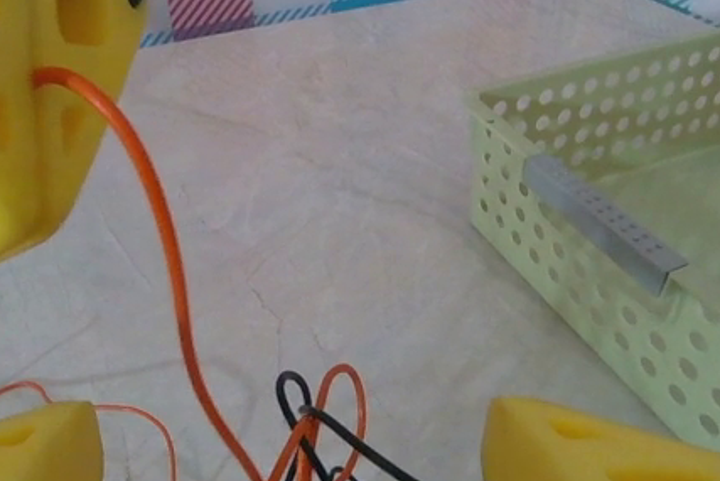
the green basket seen at (653, 181) sideways distance from gripper = Right: 22.1 cm.
jaw tips to the green basket seen at (653, 181) forward along the gripper's pointing direction = 28.9 cm.
